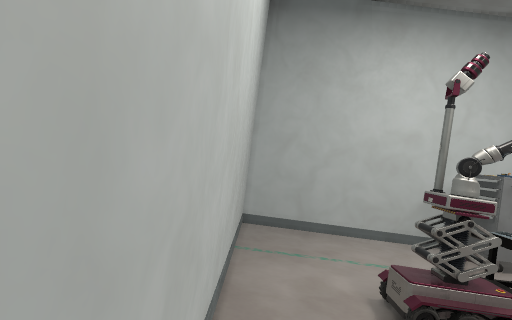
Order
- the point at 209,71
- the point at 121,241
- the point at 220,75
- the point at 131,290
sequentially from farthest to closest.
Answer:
1. the point at 220,75
2. the point at 209,71
3. the point at 131,290
4. the point at 121,241

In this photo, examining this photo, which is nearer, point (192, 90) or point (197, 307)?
point (192, 90)

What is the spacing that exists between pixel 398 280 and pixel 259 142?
8.644ft

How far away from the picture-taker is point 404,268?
214.5 centimetres

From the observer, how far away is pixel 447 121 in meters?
2.171

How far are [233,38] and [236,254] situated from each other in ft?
6.883

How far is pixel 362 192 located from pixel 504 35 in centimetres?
265.2

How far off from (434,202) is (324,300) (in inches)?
35.87

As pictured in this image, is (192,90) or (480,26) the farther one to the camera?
(480,26)

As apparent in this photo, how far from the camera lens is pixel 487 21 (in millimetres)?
4300

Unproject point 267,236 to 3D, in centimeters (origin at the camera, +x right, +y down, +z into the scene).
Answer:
(12.7, 84.2, 376.5)

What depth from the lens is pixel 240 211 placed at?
145.81 inches

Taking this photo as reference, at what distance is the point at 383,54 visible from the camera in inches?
170.28

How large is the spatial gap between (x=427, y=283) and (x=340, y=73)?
3022mm

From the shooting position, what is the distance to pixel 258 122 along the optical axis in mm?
4358

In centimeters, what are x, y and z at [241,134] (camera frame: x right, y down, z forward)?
(-9.8, -17.3, 232.2)

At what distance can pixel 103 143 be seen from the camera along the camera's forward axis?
0.344 metres

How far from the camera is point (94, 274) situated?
361 millimetres

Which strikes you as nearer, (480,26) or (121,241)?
(121,241)

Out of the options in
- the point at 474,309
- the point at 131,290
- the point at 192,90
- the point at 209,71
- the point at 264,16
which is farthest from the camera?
the point at 264,16

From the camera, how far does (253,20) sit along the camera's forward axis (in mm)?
2092

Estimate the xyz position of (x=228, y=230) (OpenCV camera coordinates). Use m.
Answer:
(-0.181, 0.465, 2.257)

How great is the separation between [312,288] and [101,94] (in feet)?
7.557
